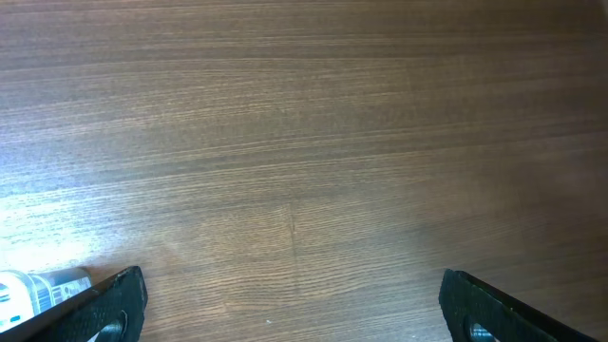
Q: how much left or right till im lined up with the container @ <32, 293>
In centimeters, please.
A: 20 cm to the left
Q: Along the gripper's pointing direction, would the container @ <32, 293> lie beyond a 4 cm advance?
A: yep
